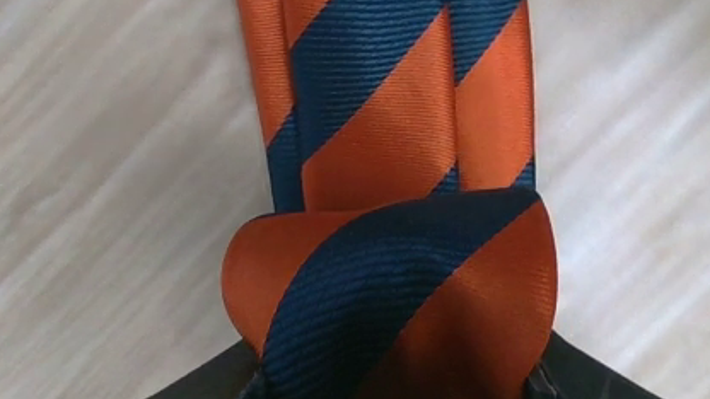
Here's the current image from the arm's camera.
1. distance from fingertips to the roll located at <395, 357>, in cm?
~5 centimetres
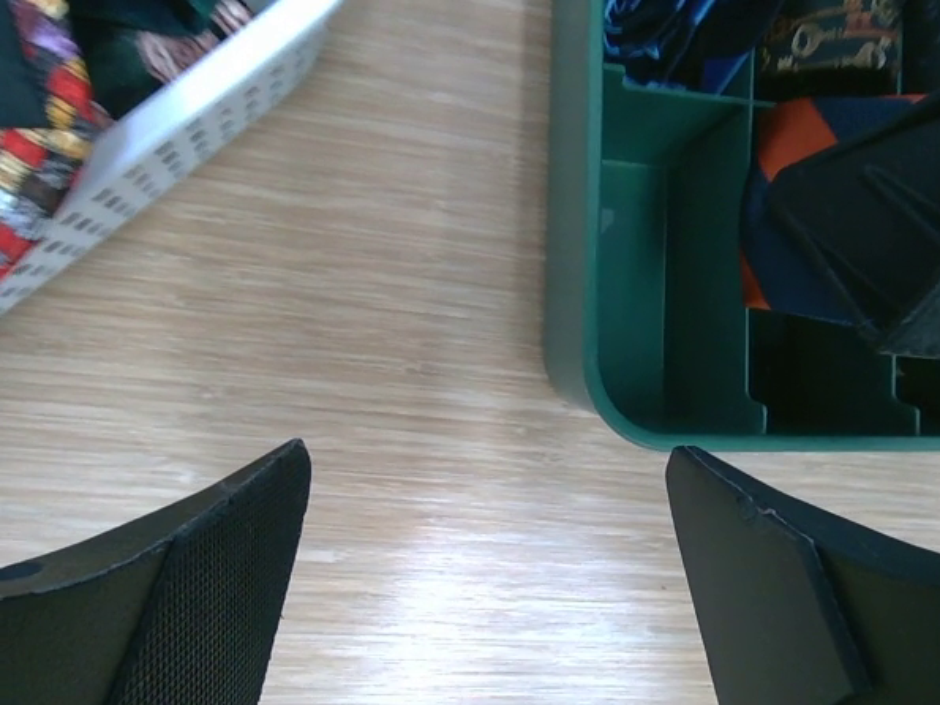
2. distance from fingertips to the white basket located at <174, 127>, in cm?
~12 centimetres
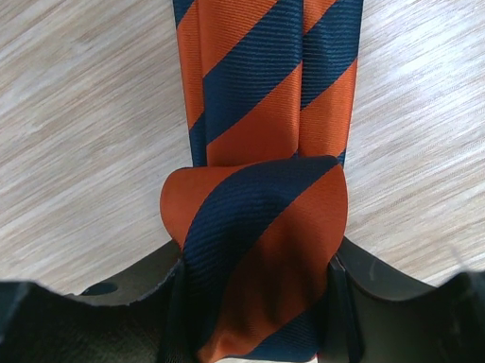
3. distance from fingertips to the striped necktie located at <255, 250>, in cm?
~5 centimetres
